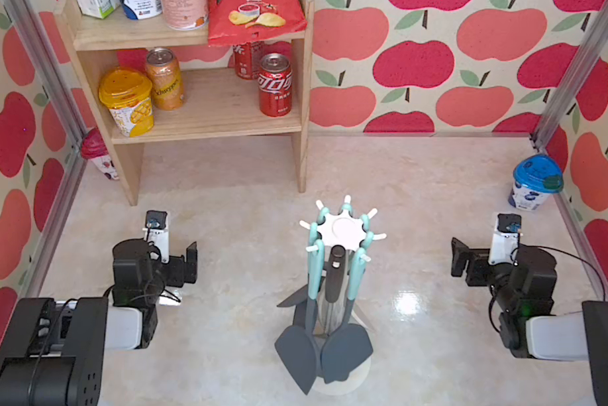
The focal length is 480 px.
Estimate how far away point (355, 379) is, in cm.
84.7
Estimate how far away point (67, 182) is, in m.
1.21
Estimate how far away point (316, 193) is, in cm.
112.2
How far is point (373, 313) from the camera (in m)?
0.95
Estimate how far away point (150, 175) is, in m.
1.16
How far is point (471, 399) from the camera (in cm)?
83.8
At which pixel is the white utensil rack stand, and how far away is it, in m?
(338, 251), 0.546 m
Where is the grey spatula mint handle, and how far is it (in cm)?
(352, 347), 77.4 cm
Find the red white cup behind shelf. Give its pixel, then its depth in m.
(93, 148), 1.070 m
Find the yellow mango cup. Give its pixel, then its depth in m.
(131, 111), 0.880 m
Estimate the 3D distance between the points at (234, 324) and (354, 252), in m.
0.45
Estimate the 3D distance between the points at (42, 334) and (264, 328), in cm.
46.4
